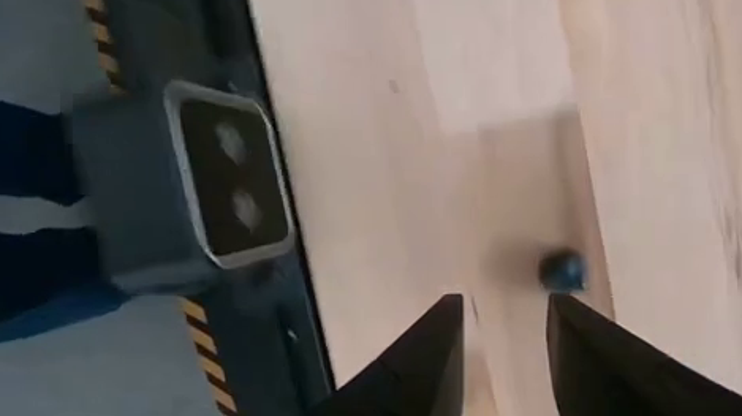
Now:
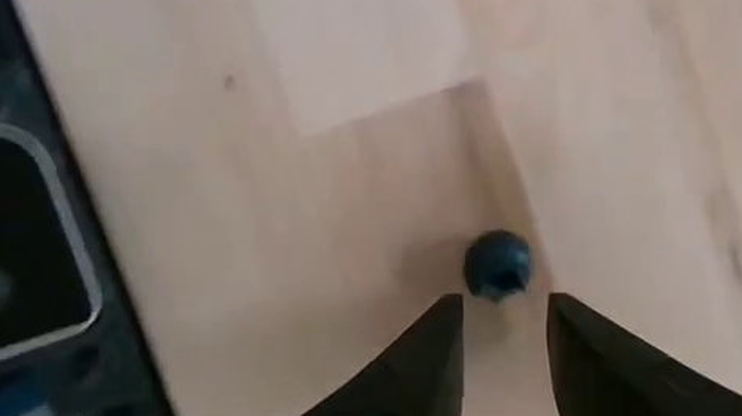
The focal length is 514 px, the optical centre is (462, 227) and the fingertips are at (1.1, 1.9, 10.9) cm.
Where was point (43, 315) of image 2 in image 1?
[265, 230]
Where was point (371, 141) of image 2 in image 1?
[491, 148]
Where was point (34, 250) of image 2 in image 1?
[263, 189]
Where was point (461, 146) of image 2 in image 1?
[555, 167]
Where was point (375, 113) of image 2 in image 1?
[497, 123]
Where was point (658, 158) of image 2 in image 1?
[694, 188]
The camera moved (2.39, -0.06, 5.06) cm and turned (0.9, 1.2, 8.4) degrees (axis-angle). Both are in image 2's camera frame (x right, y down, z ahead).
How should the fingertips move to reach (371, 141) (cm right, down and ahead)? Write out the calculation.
Match in image 1: (491, 148)
Lens distortion: small
Without the rotation = (491, 148) rotated by (-0.9, -1.2, -8.4) degrees = (469, 154)
Disparity in x = 469 - 371 = 98 px
Pixels from centre = 469 - 462 = 7 px
Depth = (focal length * move right - pixels from centre * move ahead) / disparity = (514 * 2.39 - 7 * 5.06) / 98 = (1228.46 - 35.42) / 98 = 1193.04 / 98 = 12.2 cm
Right of the camera = (x - centre x) * depth / focal length = (371 - 462) * 12.2 / 514 = -2.2 cm
Down from the camera = (y - centre y) * depth / focal length = (141 - 227) * 12.2 / 514 = -2.0 cm
Offset = (right, down, depth) - fingertips = (-2.2, -2.0, 12.2) - (1.1, 1.9, 10.9) = (-3.3, -3.9, 1.3) cm
Between the fingers? no
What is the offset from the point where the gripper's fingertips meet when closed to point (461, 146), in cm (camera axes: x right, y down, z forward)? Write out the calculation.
Match in image 1: (555, 167)
Lens distortion: small
Without the rotation = (555, 167) rotated by (-0.9, -1.2, -8.4) degrees = (535, 163)
Disparity in x = 535 - 461 = 74 px
Pixels from centre = 535 - 462 = 73 px
Depth = (focal length * move right - pixels from centre * move ahead) / disparity = (514 * 2.39 - 73 * 5.06) / 74 = (1228.46 - 369.38) / 74 = 859.08 / 74 = 11.6 cm
Right of the camera = (x - centre x) * depth / focal length = (461 - 462) * 11.6 / 514 = 0.0 cm
Down from the camera = (y - centre y) * depth / focal length = (146 - 227) * 11.6 / 514 = -1.8 cm
Offset = (right, down, depth) - fingertips = (0.0, -1.8, 11.6) - (1.1, 1.9, 10.9) = (-1.1, -3.7, 0.7) cm
Between the fingers? no
